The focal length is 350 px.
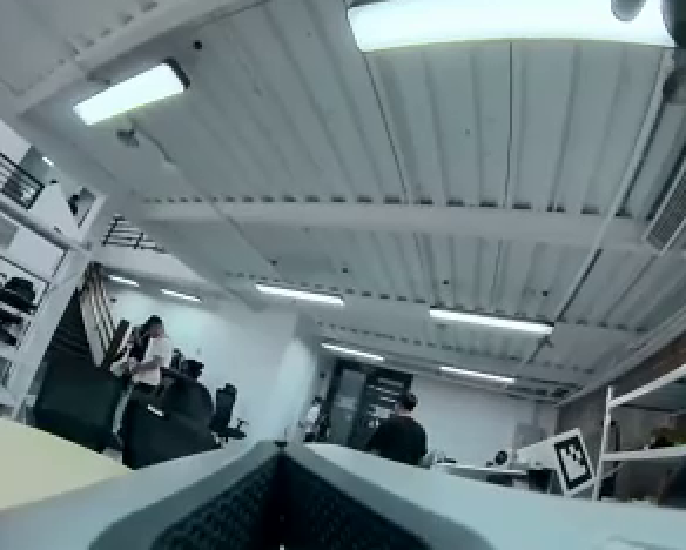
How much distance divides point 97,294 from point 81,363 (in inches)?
216.26

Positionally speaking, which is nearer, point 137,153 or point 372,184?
point 372,184

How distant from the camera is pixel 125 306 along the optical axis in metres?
5.988

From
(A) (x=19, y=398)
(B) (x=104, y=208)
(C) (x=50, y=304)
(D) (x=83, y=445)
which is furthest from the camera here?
(B) (x=104, y=208)

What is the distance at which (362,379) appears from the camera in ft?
19.922

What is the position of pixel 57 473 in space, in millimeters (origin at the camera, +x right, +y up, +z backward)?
(-823, -614, -769)

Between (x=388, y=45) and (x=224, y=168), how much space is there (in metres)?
2.135

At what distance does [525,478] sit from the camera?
36.5cm

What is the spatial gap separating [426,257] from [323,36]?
2318 mm

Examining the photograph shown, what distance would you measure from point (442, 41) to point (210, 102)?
1721 mm

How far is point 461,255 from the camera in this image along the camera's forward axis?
10.733ft

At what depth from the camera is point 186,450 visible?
1117mm

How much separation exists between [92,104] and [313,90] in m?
1.511

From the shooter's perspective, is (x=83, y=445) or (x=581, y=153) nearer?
(x=83, y=445)

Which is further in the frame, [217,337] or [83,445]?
[217,337]

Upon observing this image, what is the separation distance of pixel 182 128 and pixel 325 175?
125.2cm

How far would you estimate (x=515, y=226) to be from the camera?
2.470 m

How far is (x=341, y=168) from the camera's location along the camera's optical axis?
260.8 centimetres

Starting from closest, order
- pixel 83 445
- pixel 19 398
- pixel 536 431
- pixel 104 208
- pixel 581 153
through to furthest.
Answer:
pixel 83 445 < pixel 581 153 < pixel 19 398 < pixel 104 208 < pixel 536 431

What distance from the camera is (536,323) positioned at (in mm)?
3302

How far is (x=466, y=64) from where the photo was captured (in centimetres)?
160.4

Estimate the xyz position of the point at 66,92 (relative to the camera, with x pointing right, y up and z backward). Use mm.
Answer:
(-2340, 1615, -2289)

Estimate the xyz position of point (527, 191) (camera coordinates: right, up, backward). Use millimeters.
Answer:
(1254, 548, -2302)
